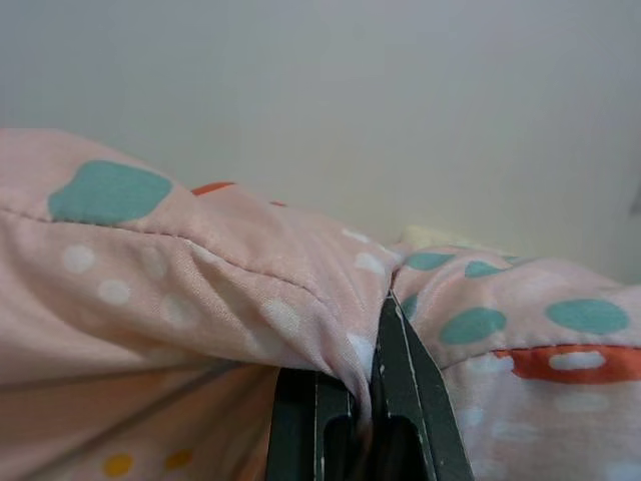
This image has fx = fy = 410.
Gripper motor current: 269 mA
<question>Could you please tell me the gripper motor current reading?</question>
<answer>The gripper motor current reading is 269 mA.</answer>
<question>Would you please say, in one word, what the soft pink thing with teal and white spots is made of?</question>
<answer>Fabric</answer>
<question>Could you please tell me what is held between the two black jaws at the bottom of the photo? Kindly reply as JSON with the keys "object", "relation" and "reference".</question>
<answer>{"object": "patterned fabric", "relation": "between", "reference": "black gripper jaws"}</answer>
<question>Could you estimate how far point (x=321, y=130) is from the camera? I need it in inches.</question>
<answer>32.6 inches</answer>
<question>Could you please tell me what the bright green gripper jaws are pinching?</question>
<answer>The jaws are black; they're pinching fabric.</answer>
